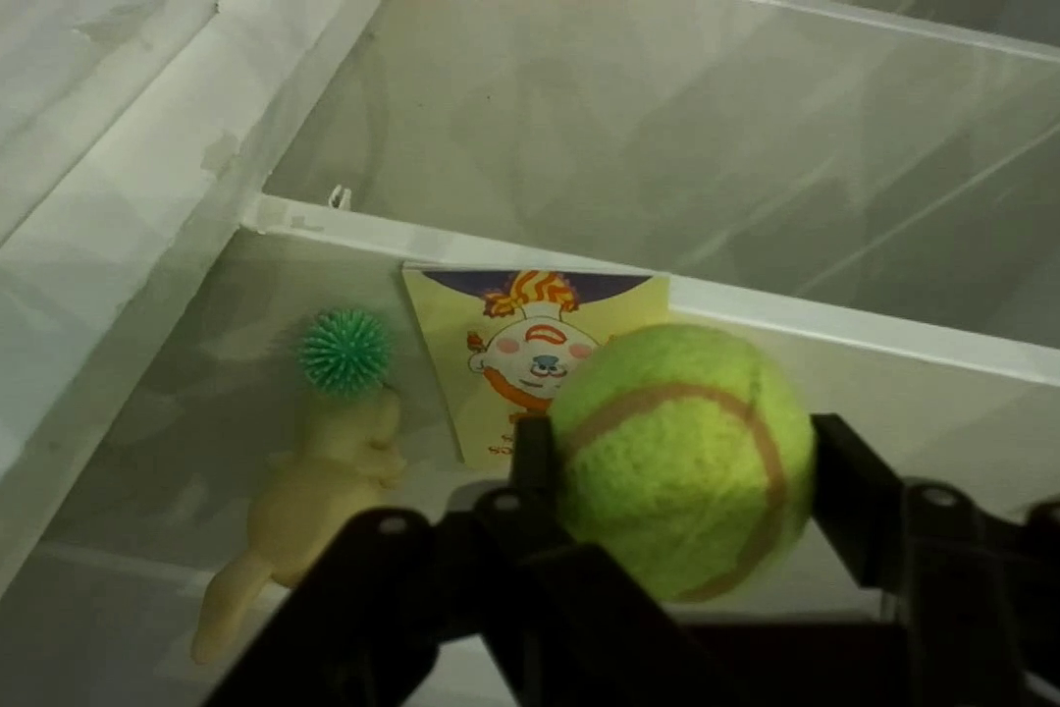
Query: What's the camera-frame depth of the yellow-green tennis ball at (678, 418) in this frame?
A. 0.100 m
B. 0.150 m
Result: B.
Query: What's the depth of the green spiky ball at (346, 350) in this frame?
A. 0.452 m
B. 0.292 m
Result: B.
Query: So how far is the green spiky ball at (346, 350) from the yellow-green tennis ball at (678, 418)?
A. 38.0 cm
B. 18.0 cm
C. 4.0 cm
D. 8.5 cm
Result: B.
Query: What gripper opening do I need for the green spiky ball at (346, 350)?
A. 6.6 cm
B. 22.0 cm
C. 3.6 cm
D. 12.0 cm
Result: C.
